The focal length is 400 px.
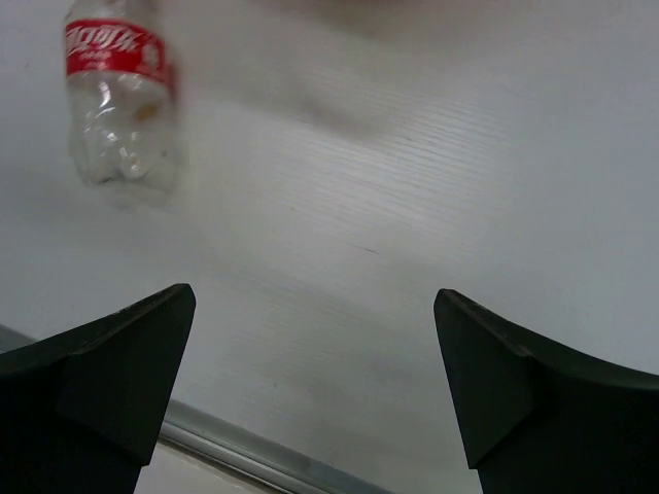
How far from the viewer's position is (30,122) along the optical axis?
31.7 cm

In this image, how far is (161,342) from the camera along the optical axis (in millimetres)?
123

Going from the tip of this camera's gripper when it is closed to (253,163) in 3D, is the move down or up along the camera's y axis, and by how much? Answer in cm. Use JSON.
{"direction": "up", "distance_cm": 8.2}

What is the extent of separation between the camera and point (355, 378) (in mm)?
285

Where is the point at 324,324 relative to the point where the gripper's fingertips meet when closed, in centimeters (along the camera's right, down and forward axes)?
(0.3, 3.4, 13.7)

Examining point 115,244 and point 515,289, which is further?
point 115,244

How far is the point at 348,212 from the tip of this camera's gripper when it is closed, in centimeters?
14.1

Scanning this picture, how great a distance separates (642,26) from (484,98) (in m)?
0.10

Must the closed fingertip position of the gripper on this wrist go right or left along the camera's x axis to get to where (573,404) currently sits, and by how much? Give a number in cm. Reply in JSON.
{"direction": "right", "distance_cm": 4.7}

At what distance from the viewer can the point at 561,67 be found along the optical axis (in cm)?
26.0

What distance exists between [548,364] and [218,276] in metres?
0.25

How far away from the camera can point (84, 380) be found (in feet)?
0.28

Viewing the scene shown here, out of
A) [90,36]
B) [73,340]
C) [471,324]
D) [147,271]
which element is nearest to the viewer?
[73,340]

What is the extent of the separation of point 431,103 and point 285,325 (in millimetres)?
185

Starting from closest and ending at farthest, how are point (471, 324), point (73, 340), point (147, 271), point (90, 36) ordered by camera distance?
point (73, 340) → point (471, 324) → point (90, 36) → point (147, 271)

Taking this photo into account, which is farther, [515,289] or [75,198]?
[75,198]

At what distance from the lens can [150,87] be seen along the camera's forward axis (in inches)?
10.26

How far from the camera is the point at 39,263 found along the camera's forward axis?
1.046ft

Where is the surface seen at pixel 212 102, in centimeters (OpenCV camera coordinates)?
(-8.6, -11.0, 29.4)

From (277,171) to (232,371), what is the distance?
5.91 inches

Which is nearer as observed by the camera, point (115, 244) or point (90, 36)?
point (90, 36)

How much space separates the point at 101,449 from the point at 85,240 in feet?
0.87

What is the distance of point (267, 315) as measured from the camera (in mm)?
293

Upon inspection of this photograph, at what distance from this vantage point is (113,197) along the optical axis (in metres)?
0.31

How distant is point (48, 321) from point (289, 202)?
0.22 m

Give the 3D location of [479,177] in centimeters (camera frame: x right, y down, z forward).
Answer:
(10.0, -5.1, 26.9)

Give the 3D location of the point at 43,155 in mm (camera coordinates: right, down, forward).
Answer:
(-227, -77, 316)
